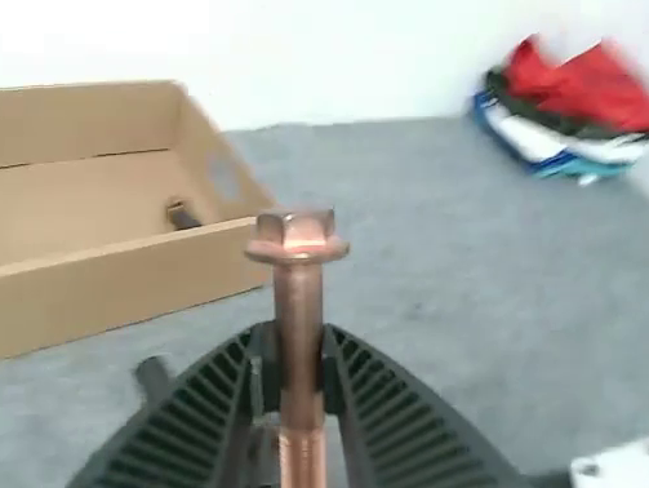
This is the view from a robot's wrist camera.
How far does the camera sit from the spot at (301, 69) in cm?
From the viewpoint of this photo, the spot at (301, 69) is 58.6 centimetres away.
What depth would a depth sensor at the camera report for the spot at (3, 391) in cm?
From the look of it, the spot at (3, 391) is 32.0 centimetres from the camera.
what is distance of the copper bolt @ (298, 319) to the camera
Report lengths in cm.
The z-distance from the camera to the copper bolt @ (298, 319) is 11.8 centimetres.
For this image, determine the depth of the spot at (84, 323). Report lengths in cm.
Looking through the camera, the spot at (84, 323) is about 34.6 centimetres away.
